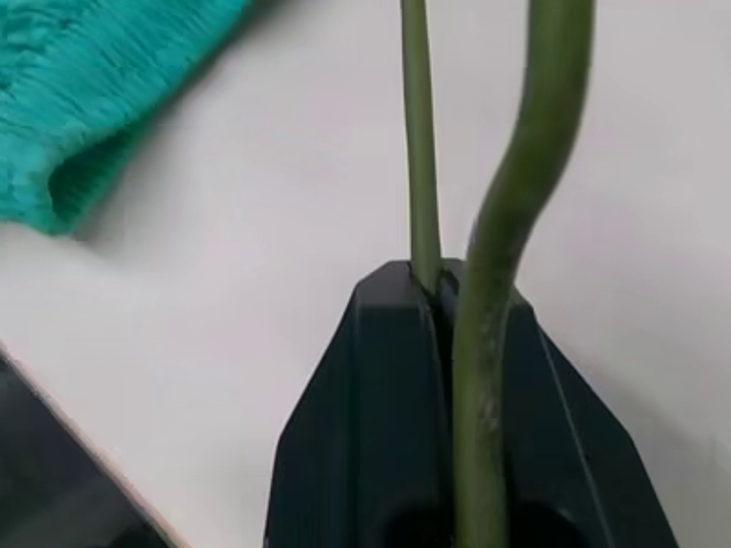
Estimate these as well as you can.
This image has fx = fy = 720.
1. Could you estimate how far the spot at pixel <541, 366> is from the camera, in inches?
Somewhere near 2.8 in.
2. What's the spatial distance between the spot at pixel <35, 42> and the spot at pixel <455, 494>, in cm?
Somewhere around 14.2 cm.
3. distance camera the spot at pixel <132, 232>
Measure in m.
The camera is 0.164 m from the spot at pixel <132, 232>.
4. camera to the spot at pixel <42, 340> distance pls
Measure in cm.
It's 16.3 cm away.
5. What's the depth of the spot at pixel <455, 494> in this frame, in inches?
About 2.5 in from the camera.
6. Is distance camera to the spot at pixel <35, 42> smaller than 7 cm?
No
